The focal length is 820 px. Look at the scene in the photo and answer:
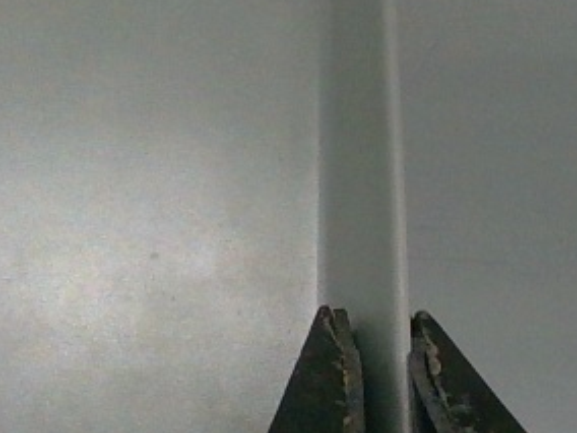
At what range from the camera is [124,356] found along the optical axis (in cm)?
10.5

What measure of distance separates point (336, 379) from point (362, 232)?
0.082 feet

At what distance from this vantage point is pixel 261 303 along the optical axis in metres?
0.11

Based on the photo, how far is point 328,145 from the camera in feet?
0.38

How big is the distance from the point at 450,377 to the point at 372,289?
1.8cm

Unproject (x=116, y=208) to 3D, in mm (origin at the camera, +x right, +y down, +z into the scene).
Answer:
(-24, -1, 113)

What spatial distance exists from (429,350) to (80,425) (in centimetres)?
4.5

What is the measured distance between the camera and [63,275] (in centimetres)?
10.9

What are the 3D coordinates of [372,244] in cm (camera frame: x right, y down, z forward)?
(1.0, 0.3, 10.0)

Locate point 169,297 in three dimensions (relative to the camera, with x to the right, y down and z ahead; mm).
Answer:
(-16, 10, 108)

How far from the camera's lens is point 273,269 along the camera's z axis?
0.11 m

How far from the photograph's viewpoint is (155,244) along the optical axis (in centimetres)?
11.1

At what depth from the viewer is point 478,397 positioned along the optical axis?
80 millimetres

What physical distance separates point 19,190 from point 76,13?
0.03 m

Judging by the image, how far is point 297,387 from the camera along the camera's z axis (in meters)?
0.08

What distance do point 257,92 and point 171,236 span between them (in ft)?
0.09

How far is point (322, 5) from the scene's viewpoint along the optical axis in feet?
0.42
